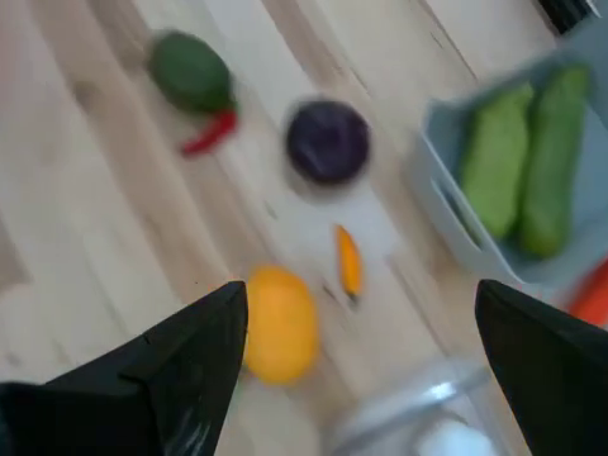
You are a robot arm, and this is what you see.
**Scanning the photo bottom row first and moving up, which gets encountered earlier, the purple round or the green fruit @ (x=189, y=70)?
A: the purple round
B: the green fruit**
A

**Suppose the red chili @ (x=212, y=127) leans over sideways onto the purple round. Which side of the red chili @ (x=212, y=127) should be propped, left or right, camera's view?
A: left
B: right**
B

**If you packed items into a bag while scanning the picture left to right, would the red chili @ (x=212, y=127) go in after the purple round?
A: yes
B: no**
B

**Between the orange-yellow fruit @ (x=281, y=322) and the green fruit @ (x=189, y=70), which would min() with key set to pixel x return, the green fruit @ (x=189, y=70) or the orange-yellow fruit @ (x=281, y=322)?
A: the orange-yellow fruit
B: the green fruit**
B

